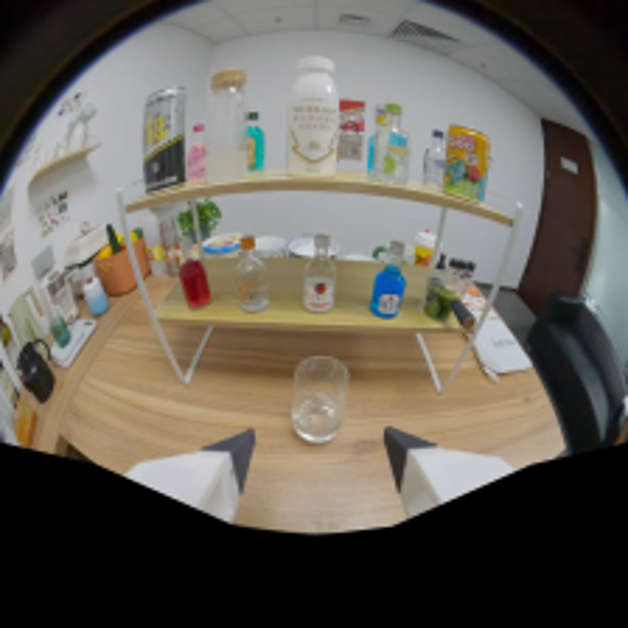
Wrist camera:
Out of the wooden table seen at 169,407 and the point at 267,208, which one is the farther away?
Options: the wooden table seen at 169,407 | the point at 267,208
=> the point at 267,208
How far is the point at 245,447 from me, looking through this camera?
Options: 51 mm | 108 mm
=> 108 mm
In terms of distance from the camera, does the point at 351,239 exceed the point at 396,186?
Options: Yes | No
=> Yes
